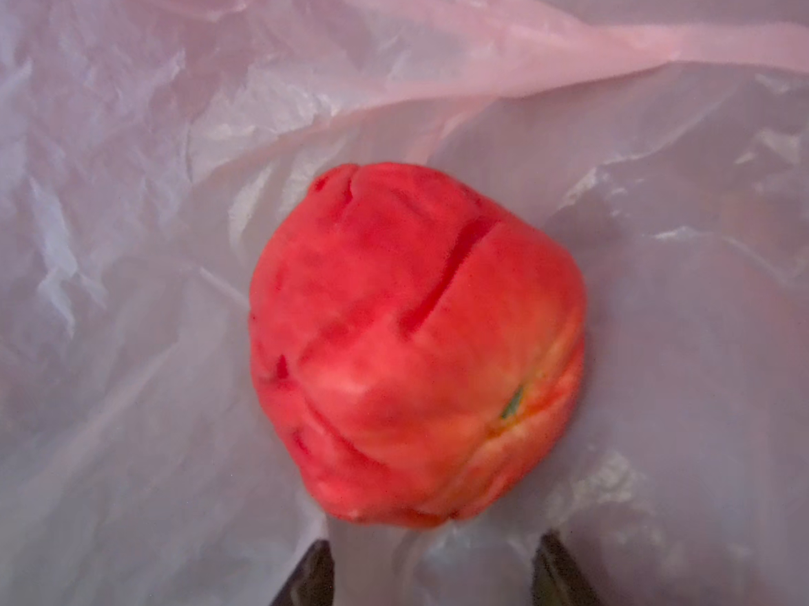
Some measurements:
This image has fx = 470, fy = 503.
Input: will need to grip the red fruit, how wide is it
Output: 69 mm
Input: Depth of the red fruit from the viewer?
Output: 81 mm
